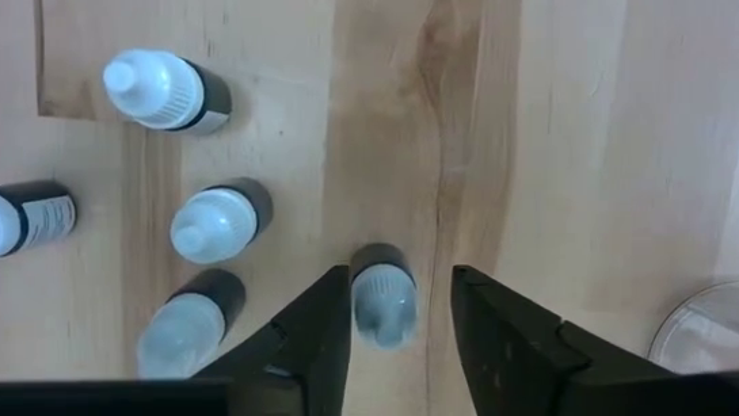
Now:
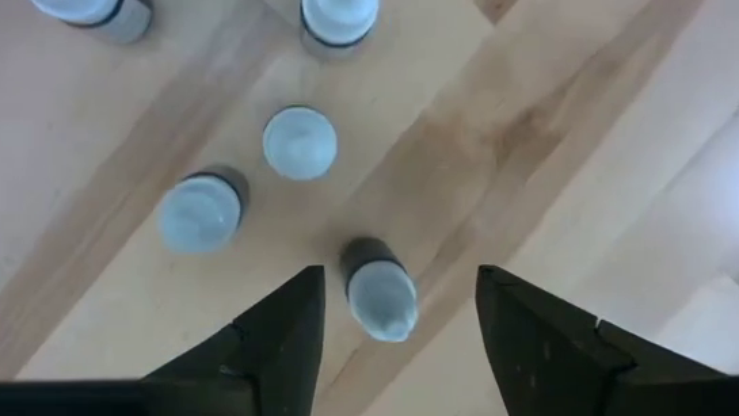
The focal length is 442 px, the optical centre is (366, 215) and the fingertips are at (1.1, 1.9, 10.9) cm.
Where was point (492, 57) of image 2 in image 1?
[353, 16]
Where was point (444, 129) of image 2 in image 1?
[357, 112]
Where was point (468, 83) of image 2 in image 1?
[347, 54]
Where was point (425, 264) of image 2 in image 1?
[432, 236]
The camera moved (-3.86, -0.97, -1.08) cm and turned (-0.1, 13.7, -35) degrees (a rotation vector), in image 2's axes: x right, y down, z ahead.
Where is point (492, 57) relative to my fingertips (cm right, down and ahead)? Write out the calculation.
Match in image 1: (353, 16)
Lens distortion: small
Corrected for the turn = (353, 16) rotated by (0.1, -13.7, 35) degrees = (371, 12)
Disparity in x = 371 − 492 = -121 px
Pixels from centre = 371 − 366 = 5 px
Depth = (focal length × move right − pixels from centre × move ahead) ÷ disparity = (442 × (-3.86) − 5 × (-1.08)) ÷ (-121) = (-1706.12 − (-5.4)) ÷ (-121) = -1700.72 ÷ (-121) = 14.1 cm
Right of the camera = (x − centre x) × depth ÷ focal length = (492 − 366) × 14.1 ÷ 442 = 4.0 cm
Down from the camera = (y − centre y) × depth ÷ focal length = (57 − 215) × 14.1 ÷ 442 = -5.0 cm
Offset = (right, down, depth) − fingertips = (4.0, -5.0, 14.1) − (1.1, 1.9, 10.9) = (2.9, -6.9, 3.2) cm
Between the fingers? no
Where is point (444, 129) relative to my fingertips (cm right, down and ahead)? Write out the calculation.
Match in image 1: (357, 112)
Lens distortion: small
Corrected for the turn = (357, 112) rotated by (0.1, -13.7, 35) degrees = (319, 92)
Disparity in x = 319 − 444 = -125 px
Pixels from centre = 319 − 366 = -47 px
Depth = (focal length × move right − pixels from centre × move ahead) ÷ disparity = (442 × (-3.86) − (-47) × (-1.08)) ÷ (-125) = (-1706.12 − 50.76) ÷ (-125) = -1756.88 ÷ (-125) = 14.1 cm
Right of the camera = (x − centre x) × depth ÷ focal length = (444 − 366) × 14.1 ÷ 442 = 2.5 cm
Down from the camera = (y − centre y) × depth ÷ focal length = (129 − 215) × 14.1 ÷ 442 = -2.7 cm
Offset = (right, down, depth) − fingertips = (2.5, -2.7, 14.1) − (1.1, 1.9, 10.9) = (1.4, -4.6, 3.2) cm
Between the fingers? no
